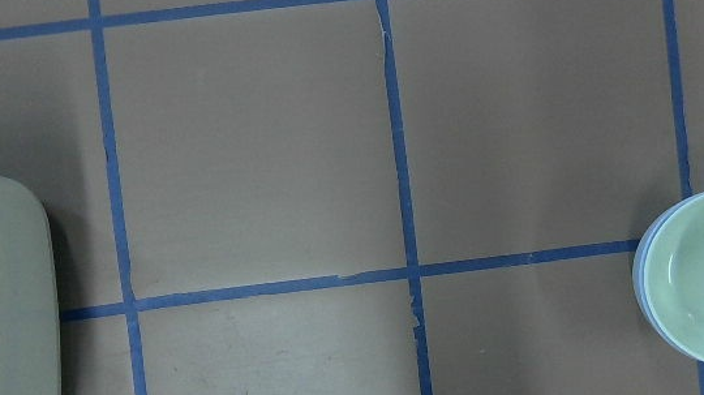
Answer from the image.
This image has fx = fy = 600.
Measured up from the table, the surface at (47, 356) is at 34 mm.
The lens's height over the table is 517 mm.
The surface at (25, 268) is 55 mm above the table.
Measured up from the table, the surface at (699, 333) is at 22 mm.
